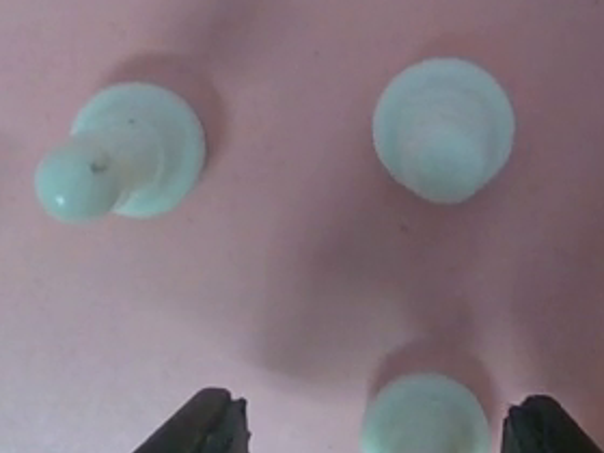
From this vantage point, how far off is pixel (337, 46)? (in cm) approx. 9.7 cm
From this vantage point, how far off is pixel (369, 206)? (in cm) approx. 10.2 cm
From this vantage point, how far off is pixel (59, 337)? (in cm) approx. 11.4 cm
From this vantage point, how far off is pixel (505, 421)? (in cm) approx. 9.7 cm
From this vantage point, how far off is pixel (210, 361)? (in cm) approx. 11.1 cm
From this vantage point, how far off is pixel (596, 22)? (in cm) approx. 9.1 cm
